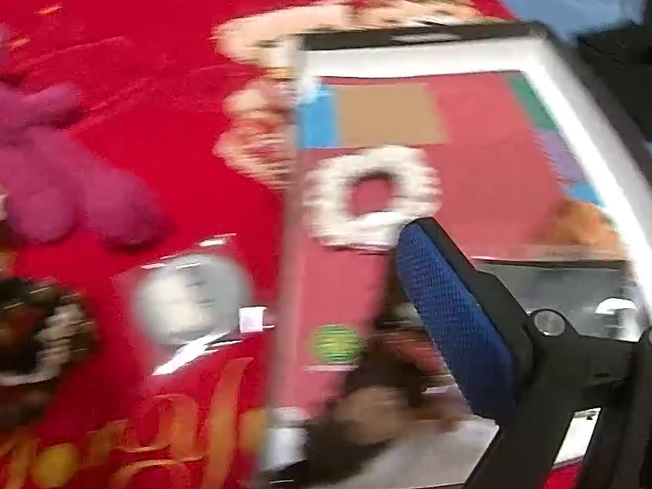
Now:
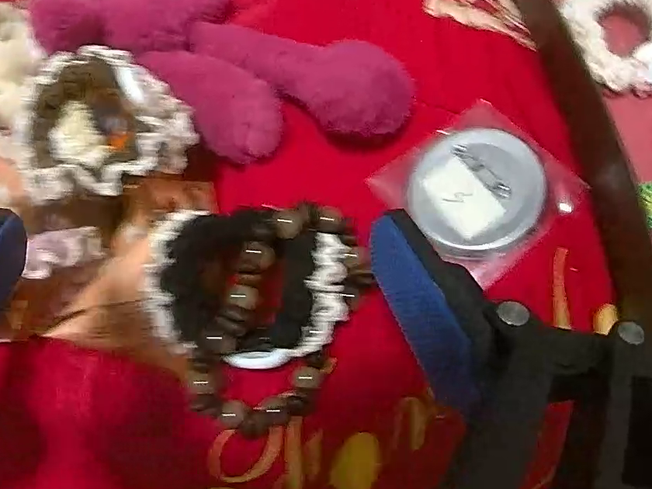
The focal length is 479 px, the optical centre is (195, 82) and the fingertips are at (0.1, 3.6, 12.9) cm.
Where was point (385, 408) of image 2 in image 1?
[84, 432]
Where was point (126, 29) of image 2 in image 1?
out of view
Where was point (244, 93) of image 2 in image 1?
[42, 194]
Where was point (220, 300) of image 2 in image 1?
out of view
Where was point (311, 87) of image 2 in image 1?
[92, 199]
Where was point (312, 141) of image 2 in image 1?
[88, 236]
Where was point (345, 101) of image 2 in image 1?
[110, 215]
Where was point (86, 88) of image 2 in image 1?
out of view
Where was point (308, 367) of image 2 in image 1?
[39, 391]
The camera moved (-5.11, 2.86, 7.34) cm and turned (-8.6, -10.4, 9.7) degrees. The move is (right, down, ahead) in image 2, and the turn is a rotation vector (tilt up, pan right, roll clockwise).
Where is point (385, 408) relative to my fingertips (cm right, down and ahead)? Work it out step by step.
Match in image 1: (84, 432)
Lens distortion: too large to triangulate
Depth by eye ~ 11.2 cm
Right of the camera ~ 5.8 cm
Down from the camera ~ 9.9 cm
From the fingertips = (right, down, depth) - fingertips = (5.8, 9.9, 11.2) - (0.1, 3.6, 12.9) = (5.7, 6.3, -1.7) cm
Between the fingers? no
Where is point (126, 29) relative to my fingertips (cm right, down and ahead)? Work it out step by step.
Match in image 1: out of view, so can't triangulate
Depth by eye ~ 24.9 cm
Right of the camera = (x - centre x) * depth / focal length = (126 - 195) * 24.9 / 479 = -3.6 cm
Down from the camera = (y - centre y) * depth / focal length = (29 - 82) * 24.9 / 479 = -2.8 cm
From the fingertips = (right, down, depth) - fingertips = (-3.6, -2.8, 24.9) - (0.1, 3.6, 12.9) = (-3.7, -6.4, 12.0) cm
Between the fingers? no
